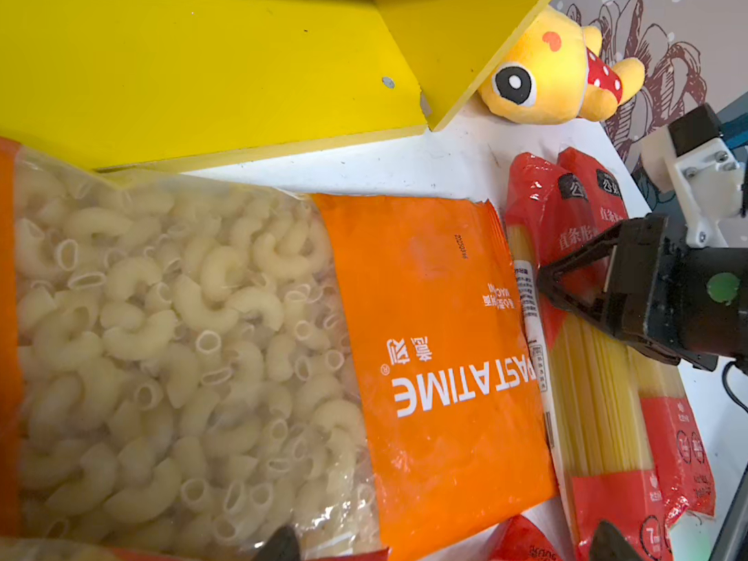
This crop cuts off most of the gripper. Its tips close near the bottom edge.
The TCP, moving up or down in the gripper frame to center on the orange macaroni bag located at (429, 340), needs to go 4 cm down.
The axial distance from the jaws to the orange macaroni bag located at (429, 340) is 13 cm.
